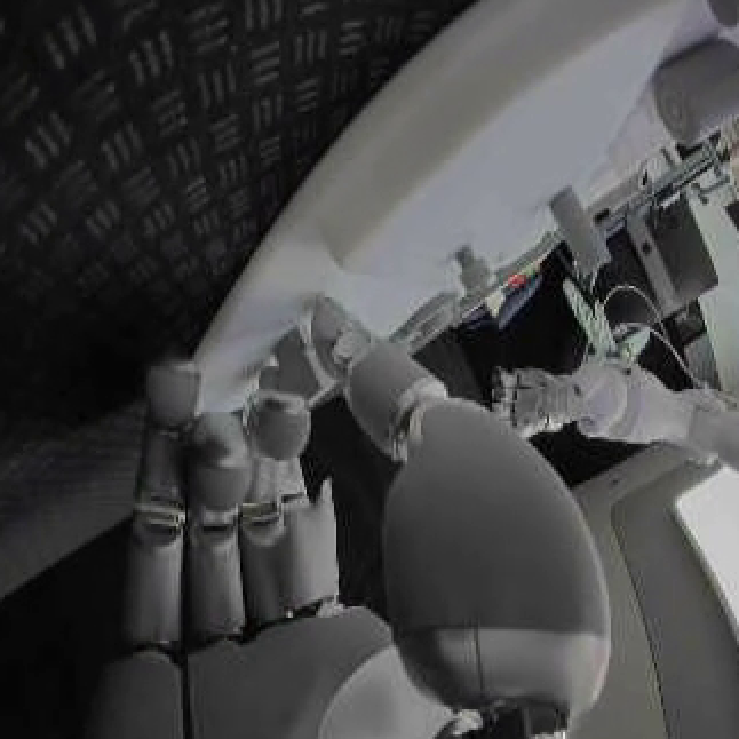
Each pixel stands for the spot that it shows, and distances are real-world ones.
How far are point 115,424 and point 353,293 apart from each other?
103 mm

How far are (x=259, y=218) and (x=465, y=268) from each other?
0.298 ft

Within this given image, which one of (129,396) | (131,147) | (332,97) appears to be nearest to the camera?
(131,147)

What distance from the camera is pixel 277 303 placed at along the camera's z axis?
97 millimetres

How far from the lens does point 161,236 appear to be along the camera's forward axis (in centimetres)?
5.2

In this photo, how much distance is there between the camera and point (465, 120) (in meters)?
0.052

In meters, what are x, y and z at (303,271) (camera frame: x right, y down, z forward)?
(-0.019, -0.024, 0.091)

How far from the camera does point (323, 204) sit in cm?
6.6

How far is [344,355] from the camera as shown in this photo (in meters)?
0.104

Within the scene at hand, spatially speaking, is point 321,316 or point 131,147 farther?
point 321,316

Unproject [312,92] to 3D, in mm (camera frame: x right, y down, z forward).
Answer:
(-10, -43, 50)

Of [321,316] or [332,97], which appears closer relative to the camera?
[332,97]

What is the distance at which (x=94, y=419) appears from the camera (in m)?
0.073

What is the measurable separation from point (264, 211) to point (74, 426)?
0.078 meters

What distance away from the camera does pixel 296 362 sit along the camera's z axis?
0.121 meters

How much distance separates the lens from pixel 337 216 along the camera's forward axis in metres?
0.067

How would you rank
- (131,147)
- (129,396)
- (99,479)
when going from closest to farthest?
(131,147)
(129,396)
(99,479)

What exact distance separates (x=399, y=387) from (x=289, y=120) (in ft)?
0.203

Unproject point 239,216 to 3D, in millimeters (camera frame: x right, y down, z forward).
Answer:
(-29, -29, 64)

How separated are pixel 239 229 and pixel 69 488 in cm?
11.6

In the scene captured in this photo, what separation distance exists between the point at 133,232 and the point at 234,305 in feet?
0.129

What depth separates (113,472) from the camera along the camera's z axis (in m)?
0.109

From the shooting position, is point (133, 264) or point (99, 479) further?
point (99, 479)
